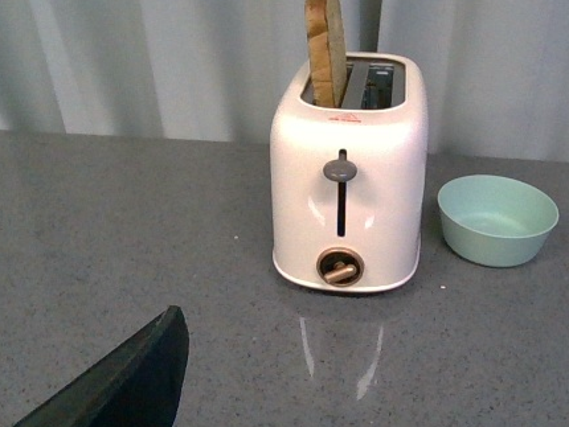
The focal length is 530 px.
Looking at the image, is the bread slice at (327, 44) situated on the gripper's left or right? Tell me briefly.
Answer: Easy: left.
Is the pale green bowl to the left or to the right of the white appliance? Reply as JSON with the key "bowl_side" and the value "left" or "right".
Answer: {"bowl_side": "right"}
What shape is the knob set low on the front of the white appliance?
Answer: Round, with a raised bar grip
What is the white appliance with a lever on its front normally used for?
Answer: Toasting bread
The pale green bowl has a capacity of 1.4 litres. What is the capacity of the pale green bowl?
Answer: The pale green bowl has a capacity of 1.4 litres.
